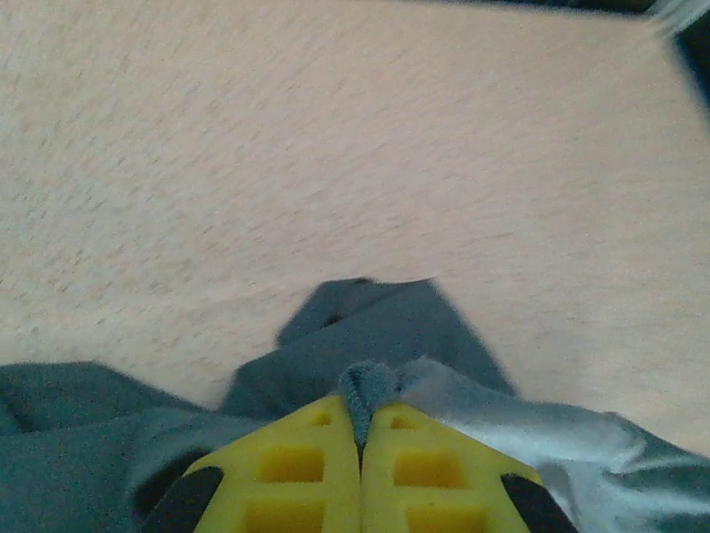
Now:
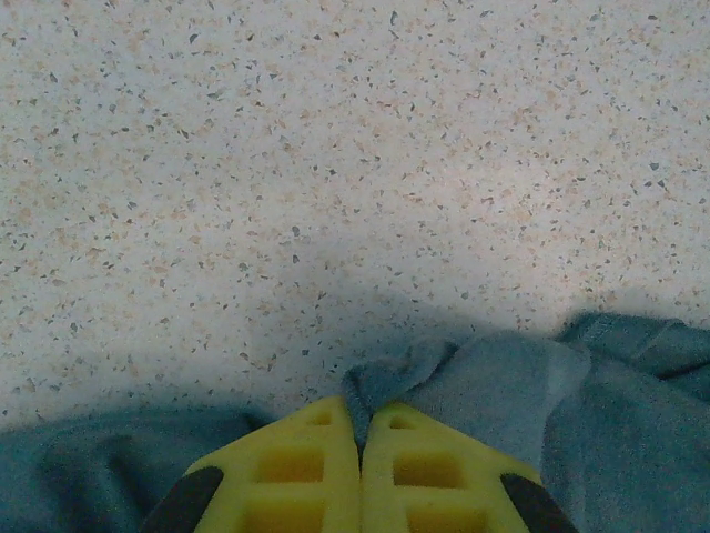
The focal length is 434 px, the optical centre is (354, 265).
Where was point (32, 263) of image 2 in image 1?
[7, 291]
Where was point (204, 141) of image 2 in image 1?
[129, 215]
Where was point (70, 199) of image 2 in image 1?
[37, 251]
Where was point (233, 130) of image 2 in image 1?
[147, 208]
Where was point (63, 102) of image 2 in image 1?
[36, 196]
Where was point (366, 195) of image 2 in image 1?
[230, 241]
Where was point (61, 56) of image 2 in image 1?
[37, 171]
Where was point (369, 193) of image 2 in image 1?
[232, 239]
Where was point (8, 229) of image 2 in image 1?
out of view
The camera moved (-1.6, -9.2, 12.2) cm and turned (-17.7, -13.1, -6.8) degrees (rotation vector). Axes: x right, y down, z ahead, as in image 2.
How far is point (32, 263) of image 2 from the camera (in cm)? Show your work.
Same point in image 1: (7, 291)
Lens distortion: small
Corrected for the turn = (7, 291) rotated by (17.7, 13.1, 6.8) degrees = (144, 128)
Parallax in y = 128 - 263 = -135 px
Pixels from centre = 128 - 265 = -137 px
Depth = (focal length * move down - pixels from centre * move ahead) / parallax = (434 * (-9.2) - (-137) * 12.2) / (-135) = (-3992.8 - (-1671.4)) / (-135) = -2321.4 / (-135) = 17.2 cm
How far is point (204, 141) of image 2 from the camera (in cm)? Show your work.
Same point in image 1: (129, 215)
Lens distortion: small
Corrected for the turn = (129, 215) rotated by (17.7, 13.1, 6.8) degrees = (244, 59)
Parallax in y = 59 - 141 = -82 px
Pixels from centre = 59 - 265 = -206 px
Depth = (focal length * move down - pixels from centre * move ahead) / parallax = (434 * (-9.2) - (-206) * 12.2) / (-82) = (-3992.8 - (-2513.2)) / (-82) = -1479.6 / (-82) = 18.0 cm
